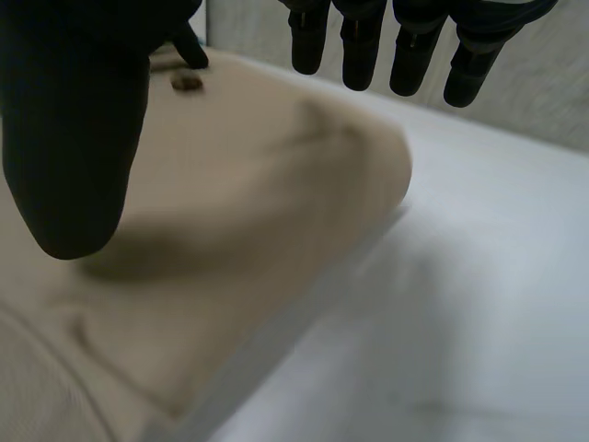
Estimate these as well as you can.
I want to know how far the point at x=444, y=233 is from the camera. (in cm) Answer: From the lens, the point at x=444, y=233 is about 25.1 centimeters away.
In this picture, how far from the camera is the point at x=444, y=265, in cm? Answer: The point at x=444, y=265 is at a depth of 21.9 centimeters.
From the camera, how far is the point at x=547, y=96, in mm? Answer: The z-distance from the camera to the point at x=547, y=96 is 496 millimeters.
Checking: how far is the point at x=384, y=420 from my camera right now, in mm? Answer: In camera coordinates, the point at x=384, y=420 has a depth of 133 millimeters.
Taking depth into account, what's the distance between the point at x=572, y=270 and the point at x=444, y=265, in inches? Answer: The point at x=572, y=270 and the point at x=444, y=265 are 3.5 inches apart.
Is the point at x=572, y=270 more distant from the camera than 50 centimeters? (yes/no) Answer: no
